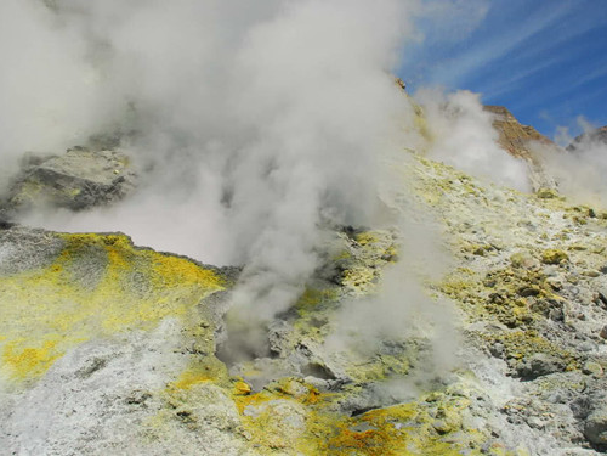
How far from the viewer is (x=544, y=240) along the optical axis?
13360mm

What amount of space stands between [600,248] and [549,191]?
4681 mm

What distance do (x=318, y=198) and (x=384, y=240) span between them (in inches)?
98.6

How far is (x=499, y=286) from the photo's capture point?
1104cm

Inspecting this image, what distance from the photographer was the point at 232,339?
35.9 ft

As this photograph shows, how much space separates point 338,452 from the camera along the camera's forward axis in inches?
286

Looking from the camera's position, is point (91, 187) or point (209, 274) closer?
point (209, 274)

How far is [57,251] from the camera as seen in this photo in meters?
12.1

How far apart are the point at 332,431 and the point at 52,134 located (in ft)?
45.8

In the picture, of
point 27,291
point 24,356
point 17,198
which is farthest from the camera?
point 17,198

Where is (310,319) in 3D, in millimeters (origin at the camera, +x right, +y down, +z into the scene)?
(152, 2077, 11019)

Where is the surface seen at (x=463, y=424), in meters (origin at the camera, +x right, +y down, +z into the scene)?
(2.45, 3.02, 7.47)

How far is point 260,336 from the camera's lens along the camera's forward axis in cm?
1099

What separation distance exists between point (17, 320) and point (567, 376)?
10.7 meters

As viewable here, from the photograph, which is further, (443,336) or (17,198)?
(17,198)

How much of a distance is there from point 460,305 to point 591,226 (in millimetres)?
5987

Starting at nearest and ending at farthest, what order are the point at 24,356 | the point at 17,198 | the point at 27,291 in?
1. the point at 24,356
2. the point at 27,291
3. the point at 17,198

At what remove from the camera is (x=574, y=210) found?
1507cm

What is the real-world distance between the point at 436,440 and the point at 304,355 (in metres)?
3.38

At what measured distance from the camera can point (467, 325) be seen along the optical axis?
10033mm

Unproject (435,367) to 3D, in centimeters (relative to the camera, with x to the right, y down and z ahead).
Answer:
(244, 258, 898)

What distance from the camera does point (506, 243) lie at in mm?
13028
